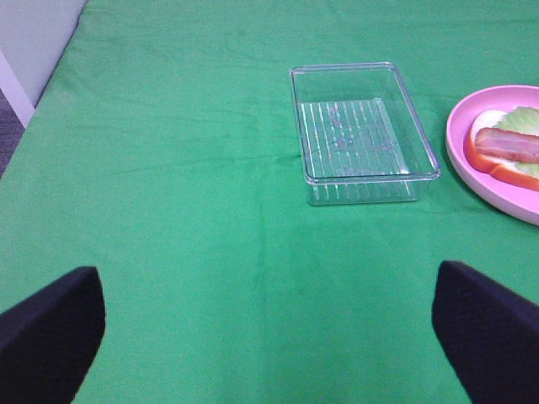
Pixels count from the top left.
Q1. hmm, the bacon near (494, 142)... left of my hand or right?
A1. Right.

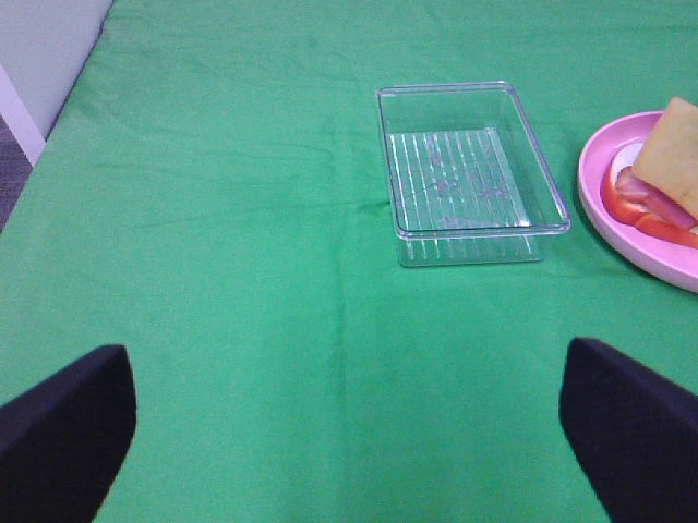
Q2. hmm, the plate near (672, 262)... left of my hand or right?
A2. Right.

